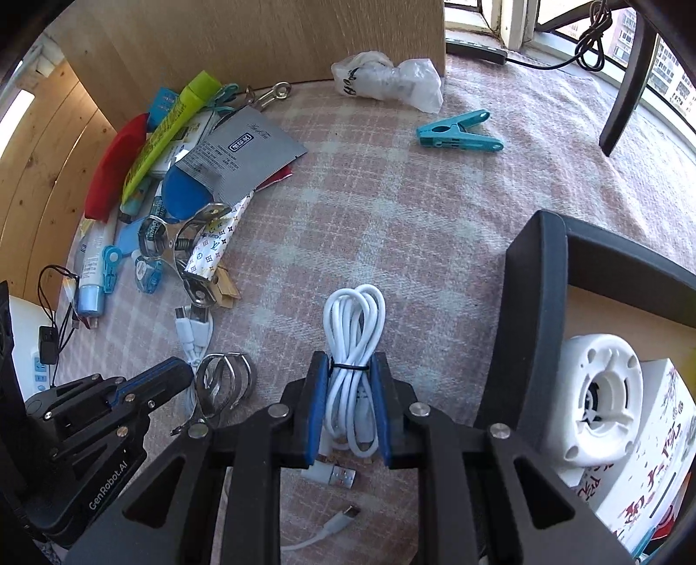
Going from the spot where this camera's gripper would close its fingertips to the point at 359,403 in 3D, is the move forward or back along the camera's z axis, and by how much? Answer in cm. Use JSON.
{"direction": "back", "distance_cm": 1.9}

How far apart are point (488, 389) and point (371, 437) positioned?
6.8 cm

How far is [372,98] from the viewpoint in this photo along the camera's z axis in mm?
193

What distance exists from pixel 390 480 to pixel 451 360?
82 mm

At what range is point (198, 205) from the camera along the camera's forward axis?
0.173 metres

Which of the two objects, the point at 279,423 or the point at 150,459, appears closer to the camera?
the point at 279,423

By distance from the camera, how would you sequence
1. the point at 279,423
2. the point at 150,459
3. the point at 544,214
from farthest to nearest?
the point at 150,459
the point at 544,214
the point at 279,423

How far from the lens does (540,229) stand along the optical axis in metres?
0.091

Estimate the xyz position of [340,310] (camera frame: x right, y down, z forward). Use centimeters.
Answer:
(-0.4, 1.0, 12.2)

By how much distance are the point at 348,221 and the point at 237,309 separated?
99 millimetres

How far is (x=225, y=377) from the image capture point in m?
0.171

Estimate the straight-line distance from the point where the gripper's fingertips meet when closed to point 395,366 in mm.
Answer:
31

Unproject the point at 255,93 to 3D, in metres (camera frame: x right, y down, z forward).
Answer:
(-0.107, -0.226, 0.233)

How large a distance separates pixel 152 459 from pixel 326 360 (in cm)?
24.9

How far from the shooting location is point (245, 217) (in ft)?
0.645

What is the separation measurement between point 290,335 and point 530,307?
0.447ft

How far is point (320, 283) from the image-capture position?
168 mm

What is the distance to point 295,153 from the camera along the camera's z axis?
191 mm

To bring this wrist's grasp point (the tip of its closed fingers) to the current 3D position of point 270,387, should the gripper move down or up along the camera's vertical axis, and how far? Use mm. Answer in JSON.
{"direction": "down", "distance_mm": 27}

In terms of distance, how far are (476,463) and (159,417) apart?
257mm

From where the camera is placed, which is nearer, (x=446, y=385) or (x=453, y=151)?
(x=446, y=385)

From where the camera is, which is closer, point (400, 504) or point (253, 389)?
point (400, 504)

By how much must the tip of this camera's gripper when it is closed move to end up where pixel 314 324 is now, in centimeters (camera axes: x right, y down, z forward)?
(-2.2, -1.5, 3.4)

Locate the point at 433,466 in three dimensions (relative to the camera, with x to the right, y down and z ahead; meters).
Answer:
(0.021, 0.044, 0.053)

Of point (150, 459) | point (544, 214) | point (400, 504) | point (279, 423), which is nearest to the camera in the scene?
point (279, 423)

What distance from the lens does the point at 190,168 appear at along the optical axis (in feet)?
0.560

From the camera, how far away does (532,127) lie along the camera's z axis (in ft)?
0.493
